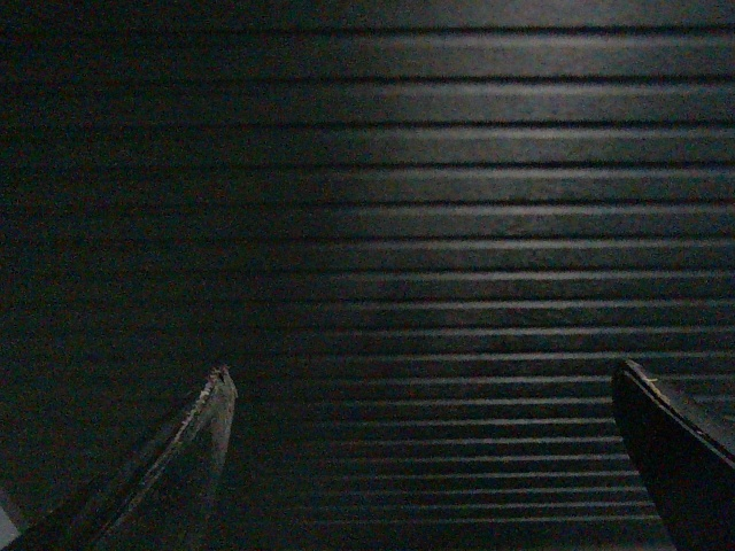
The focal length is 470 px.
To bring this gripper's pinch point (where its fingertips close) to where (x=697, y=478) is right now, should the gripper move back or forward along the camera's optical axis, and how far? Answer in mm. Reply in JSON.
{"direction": "back", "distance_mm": 25}

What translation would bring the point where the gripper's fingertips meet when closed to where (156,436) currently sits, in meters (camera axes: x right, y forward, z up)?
(-0.046, -0.024, -0.003)

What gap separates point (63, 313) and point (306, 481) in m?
0.221

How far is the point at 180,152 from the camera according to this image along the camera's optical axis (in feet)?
0.826

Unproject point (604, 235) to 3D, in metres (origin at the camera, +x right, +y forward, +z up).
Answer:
(0.138, 0.281, 0.030)

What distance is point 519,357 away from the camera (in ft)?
1.062

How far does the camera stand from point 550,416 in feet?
1.158

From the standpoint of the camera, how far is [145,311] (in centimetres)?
30.0

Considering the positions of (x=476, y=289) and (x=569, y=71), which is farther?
(x=476, y=289)

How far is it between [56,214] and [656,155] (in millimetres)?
345

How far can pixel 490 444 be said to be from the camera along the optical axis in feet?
1.208

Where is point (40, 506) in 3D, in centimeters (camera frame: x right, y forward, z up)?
(-28.3, 38.6, -18.7)

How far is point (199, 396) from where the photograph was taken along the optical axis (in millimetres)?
86

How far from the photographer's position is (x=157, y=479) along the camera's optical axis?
0.234ft

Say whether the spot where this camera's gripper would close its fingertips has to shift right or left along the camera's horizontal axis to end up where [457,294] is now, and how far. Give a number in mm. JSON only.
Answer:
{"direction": "right", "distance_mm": 42}

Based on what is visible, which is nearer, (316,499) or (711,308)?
(711,308)

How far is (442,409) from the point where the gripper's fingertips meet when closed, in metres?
0.261

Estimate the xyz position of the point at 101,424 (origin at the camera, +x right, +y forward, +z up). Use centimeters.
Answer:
(-20.6, 34.3, -10.4)

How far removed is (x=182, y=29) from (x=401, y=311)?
0.197 meters

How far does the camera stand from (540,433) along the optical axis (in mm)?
362

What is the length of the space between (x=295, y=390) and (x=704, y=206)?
0.287 m

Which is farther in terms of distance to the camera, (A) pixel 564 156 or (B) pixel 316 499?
(B) pixel 316 499

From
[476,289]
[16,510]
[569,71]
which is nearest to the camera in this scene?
[569,71]

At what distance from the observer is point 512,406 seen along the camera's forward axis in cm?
34.8

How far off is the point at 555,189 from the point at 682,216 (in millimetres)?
81

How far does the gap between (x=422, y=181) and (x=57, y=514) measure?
22.6cm

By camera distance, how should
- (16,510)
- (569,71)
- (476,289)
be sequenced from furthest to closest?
(16,510) → (476,289) → (569,71)
